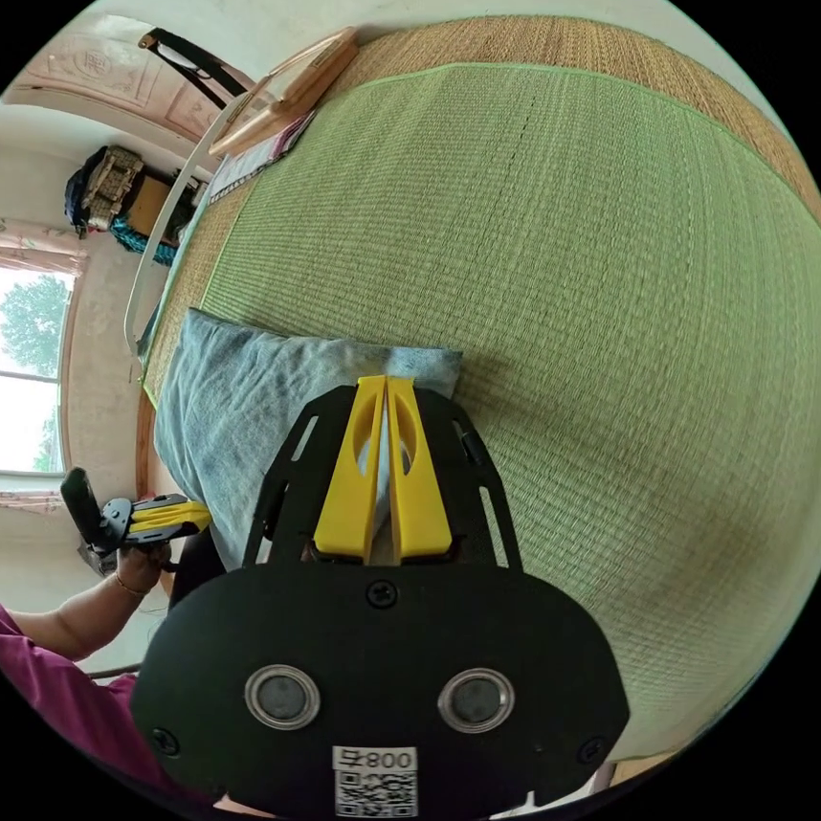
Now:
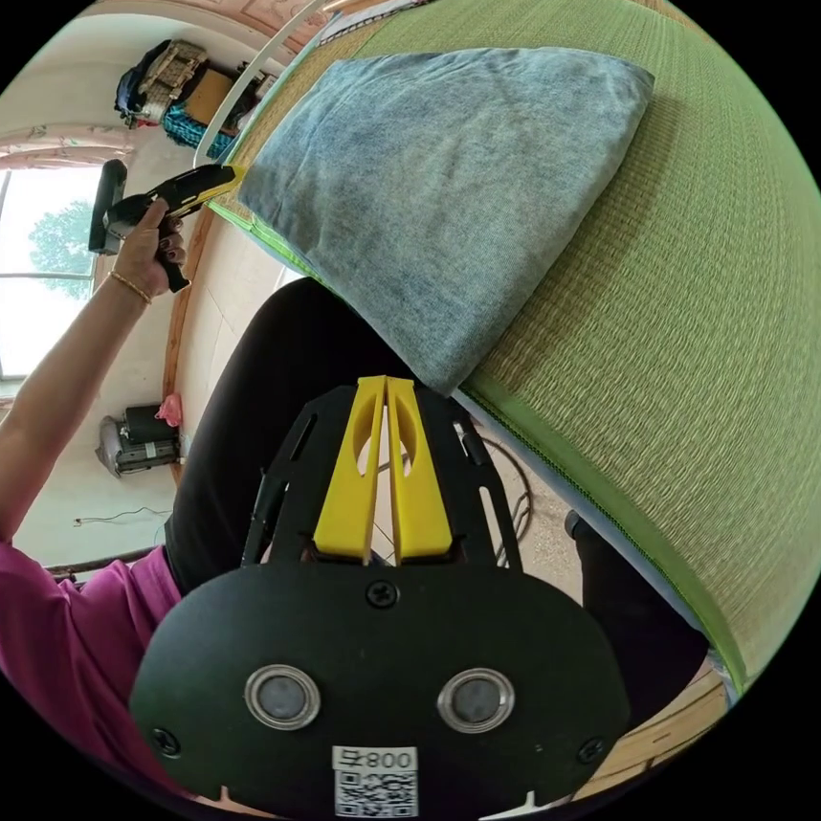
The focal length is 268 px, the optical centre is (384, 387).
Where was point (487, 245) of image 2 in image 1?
hidden
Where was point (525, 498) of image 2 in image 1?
hidden
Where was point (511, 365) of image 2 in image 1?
hidden
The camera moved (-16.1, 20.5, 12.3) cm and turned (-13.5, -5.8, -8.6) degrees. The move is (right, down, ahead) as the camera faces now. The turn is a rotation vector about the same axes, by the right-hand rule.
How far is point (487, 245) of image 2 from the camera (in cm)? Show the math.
Match in image 1: hidden, so can't triangulate
Depth by eye ≈ 14.7 cm
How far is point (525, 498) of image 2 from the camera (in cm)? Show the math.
Match in image 1: hidden, so can't triangulate
Depth by eye ≈ 65.9 cm
